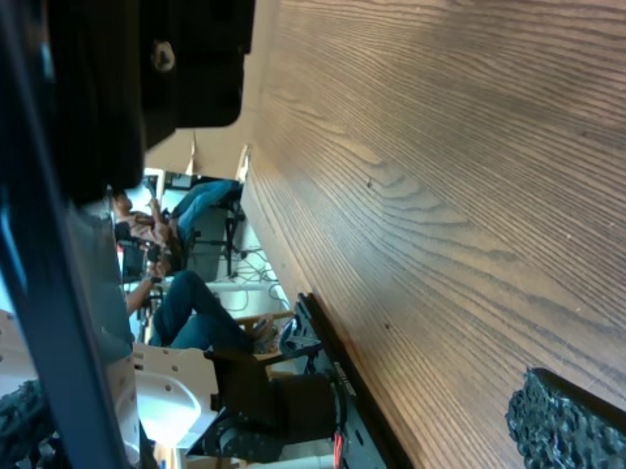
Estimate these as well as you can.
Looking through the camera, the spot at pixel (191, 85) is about 119 millimeters away.
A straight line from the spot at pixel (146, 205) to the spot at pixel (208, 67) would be 3848 millimeters long.
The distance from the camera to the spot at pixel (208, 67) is 119 millimeters.
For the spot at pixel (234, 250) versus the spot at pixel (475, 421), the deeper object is the spot at pixel (234, 250).
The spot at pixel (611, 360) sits 219 millimeters from the camera.
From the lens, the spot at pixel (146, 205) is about 3691 millimeters away.
